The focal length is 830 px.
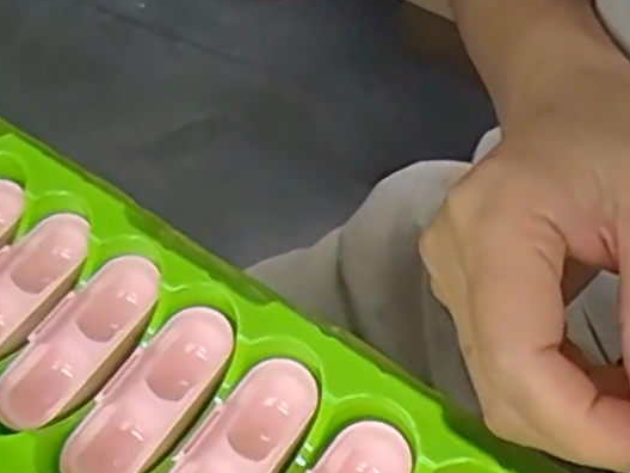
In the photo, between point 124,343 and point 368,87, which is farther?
point 368,87

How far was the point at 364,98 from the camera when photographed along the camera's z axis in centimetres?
131.1

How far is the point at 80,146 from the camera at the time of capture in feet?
3.985

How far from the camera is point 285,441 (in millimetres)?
236

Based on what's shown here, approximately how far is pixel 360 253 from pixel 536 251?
0.307 metres

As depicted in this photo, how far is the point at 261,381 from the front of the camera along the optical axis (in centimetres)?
24.6

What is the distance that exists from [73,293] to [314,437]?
0.296ft

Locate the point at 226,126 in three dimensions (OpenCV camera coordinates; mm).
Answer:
(-140, -173, 1295)

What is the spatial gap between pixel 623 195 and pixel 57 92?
118.8cm

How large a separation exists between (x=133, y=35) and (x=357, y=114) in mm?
404

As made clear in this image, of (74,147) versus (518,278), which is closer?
(518,278)

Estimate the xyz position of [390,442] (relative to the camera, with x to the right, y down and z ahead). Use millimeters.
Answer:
(21, 58, 233)

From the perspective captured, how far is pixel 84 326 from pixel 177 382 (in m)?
0.035

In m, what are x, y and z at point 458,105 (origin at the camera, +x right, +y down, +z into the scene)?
(0.235, -0.214, 1.370)

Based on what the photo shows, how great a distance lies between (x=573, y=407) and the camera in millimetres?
176

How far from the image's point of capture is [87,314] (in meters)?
0.261

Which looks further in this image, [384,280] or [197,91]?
[197,91]

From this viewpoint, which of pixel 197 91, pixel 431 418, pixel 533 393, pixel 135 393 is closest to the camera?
pixel 533 393

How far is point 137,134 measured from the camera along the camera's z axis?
1253mm

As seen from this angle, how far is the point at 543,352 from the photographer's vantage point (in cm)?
17.9

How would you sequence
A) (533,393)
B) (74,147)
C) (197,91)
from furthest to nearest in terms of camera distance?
1. (197,91)
2. (74,147)
3. (533,393)

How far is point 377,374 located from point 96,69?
45.96 inches

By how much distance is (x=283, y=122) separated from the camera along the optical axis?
130.2 cm
